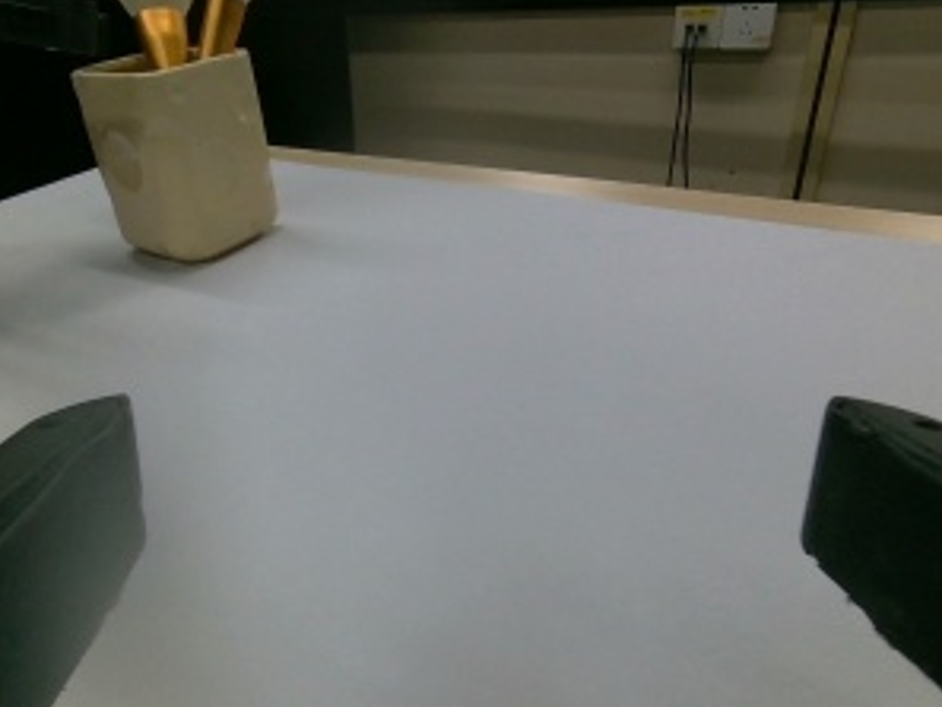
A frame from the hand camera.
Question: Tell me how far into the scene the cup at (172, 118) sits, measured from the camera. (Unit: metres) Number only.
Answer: 0.363

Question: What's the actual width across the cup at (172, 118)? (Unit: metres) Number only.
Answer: 0.095

